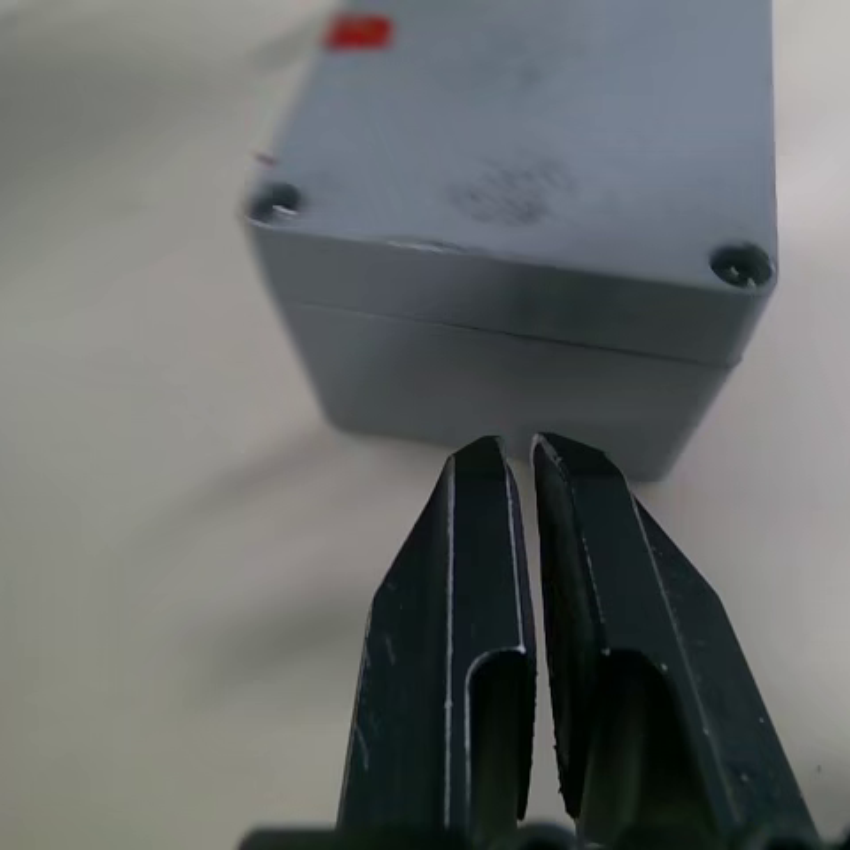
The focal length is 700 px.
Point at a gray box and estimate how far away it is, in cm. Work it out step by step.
Location: (512, 202)
Edges: (252, 239), (774, 239)
Span in pixels = 774 - 252 = 522 px
True span ≈ 7.1 cm
Distance from the camera = focal length · true span / span in pixels = 700 · 7.1 / 522 = 9.5 cm
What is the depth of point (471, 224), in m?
0.094
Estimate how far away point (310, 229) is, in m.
0.095
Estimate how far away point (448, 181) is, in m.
0.098
